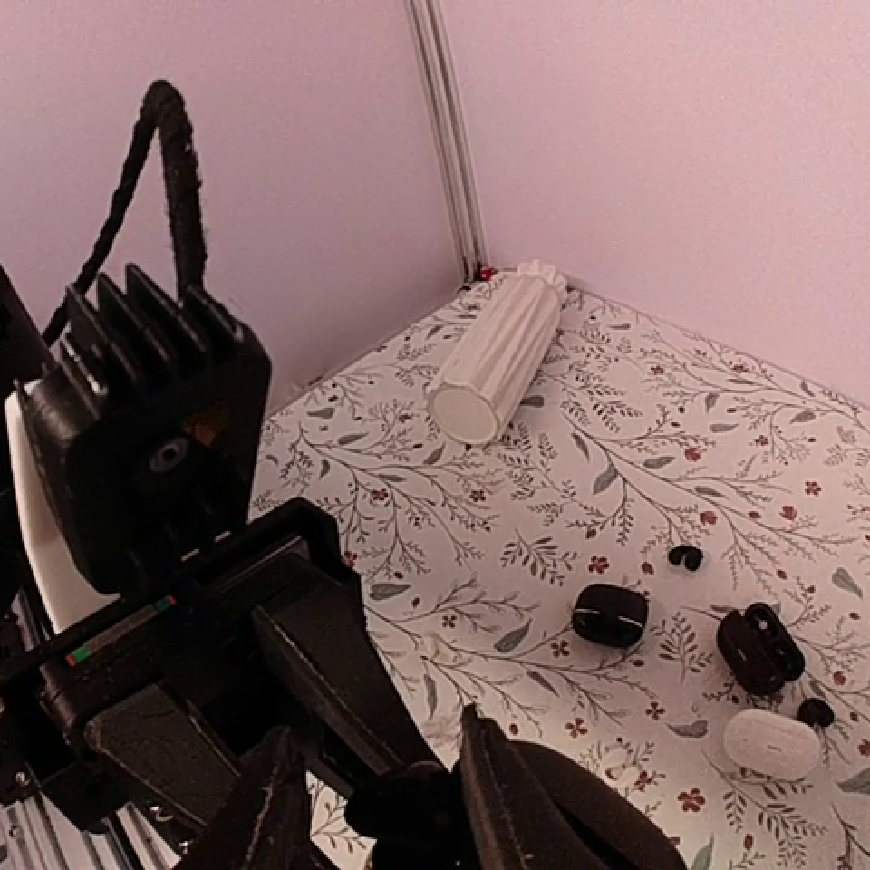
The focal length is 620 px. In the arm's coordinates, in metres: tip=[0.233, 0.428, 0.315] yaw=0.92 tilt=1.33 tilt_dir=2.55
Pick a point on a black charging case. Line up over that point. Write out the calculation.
Black charging case: at (611, 615)
Spot straight below the gripper: (402, 775)
Gap right in the image ≈ 0.096 m
Gap up in the image ≈ 0.181 m
Image right, in the arm's axes = (cos(yaw), sin(yaw)) = (cos(0.92), sin(0.92)) = (0.606, 0.796)
Image up, in the arm's axes = (-sin(yaw), cos(yaw)) = (-0.796, 0.606)
Move = gap right × image right + gap up × image up = 0.096 × (0.606, 0.796) + 0.181 × (-0.796, 0.606) = (-0.086, 0.186) m
Goal = tip + move = (0.233, 0.428) + (-0.086, 0.186) = (0.147, 0.614) m
Length of the move = √((-0.086)² + 0.186²) = 0.205 m
Lined up before the move (within 0.02 m)? 0.205 ≥ 0.02, so no
